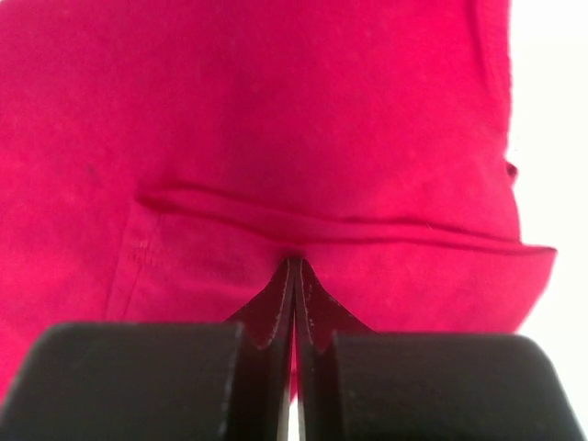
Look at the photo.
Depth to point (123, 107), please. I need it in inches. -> 5.5 in
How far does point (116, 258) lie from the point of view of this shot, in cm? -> 16.1 cm
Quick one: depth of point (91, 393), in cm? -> 3.1 cm
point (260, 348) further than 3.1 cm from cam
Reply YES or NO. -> YES
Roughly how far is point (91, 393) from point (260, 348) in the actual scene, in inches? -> 0.7 in
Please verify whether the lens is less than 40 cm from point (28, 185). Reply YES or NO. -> YES
